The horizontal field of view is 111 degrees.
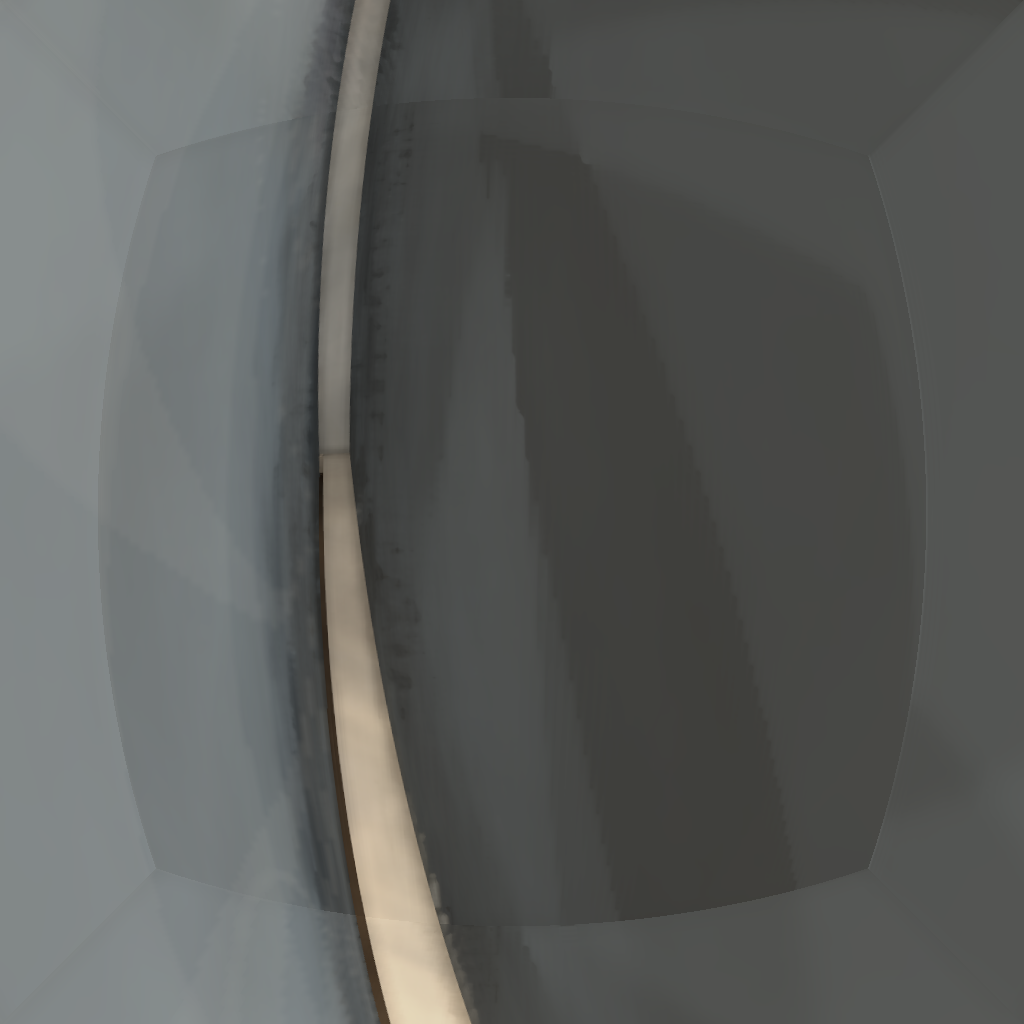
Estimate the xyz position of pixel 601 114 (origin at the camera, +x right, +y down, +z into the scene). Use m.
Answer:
(0.031, -0.137, 0.144)

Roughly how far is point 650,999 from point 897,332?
0.22 metres

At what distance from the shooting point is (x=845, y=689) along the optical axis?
0.08 meters

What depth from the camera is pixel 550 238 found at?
192 millimetres

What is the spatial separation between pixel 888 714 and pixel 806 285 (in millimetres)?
80

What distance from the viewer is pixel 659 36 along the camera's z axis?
10.7cm

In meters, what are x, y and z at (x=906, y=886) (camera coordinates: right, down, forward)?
(0.071, 0.067, 0.058)

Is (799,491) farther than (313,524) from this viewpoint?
No

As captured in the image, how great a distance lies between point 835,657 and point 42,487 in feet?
0.49

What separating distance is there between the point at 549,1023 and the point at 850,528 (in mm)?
361

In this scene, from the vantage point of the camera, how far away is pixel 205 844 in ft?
0.42

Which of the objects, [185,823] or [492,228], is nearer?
[185,823]

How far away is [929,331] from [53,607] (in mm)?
157

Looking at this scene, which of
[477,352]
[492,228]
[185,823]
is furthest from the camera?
[477,352]

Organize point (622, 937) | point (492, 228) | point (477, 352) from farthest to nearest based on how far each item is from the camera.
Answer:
point (477, 352) > point (492, 228) > point (622, 937)

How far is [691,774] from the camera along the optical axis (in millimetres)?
124

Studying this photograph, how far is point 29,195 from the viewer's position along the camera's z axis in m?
0.05

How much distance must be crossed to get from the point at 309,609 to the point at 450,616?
0.62m

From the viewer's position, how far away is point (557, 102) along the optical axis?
17.3 cm

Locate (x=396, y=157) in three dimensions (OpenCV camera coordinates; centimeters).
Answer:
(-18.5, -56.9, 70.0)

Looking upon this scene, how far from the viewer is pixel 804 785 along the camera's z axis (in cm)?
8.7

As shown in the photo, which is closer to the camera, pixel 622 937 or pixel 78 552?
pixel 78 552

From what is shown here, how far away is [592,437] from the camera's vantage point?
172 mm
